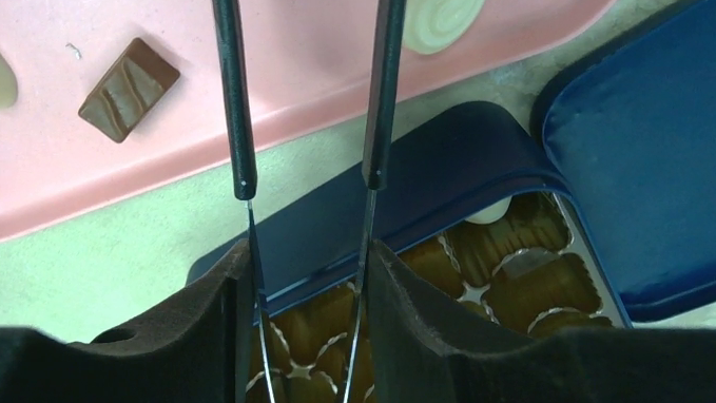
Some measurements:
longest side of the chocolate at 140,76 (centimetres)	3.6
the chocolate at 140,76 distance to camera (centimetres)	16.2
